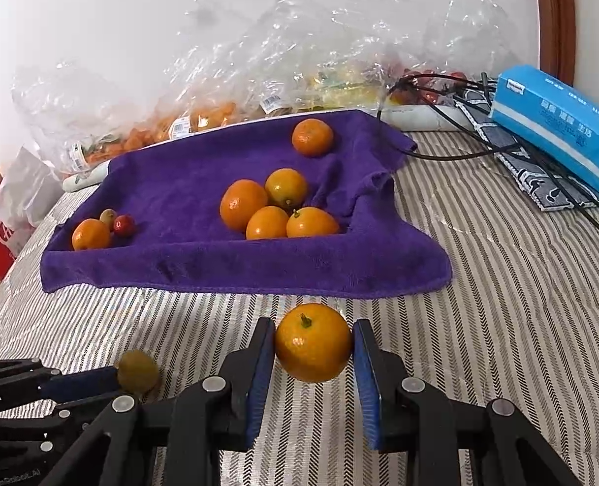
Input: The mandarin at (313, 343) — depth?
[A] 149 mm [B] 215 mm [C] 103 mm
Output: [C] 103 mm
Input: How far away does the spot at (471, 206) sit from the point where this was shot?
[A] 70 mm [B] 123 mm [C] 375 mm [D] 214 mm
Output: [D] 214 mm
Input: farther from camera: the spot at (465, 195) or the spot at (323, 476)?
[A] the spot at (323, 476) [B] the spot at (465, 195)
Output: [B] the spot at (465, 195)
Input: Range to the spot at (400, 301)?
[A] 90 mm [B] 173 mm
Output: [B] 173 mm
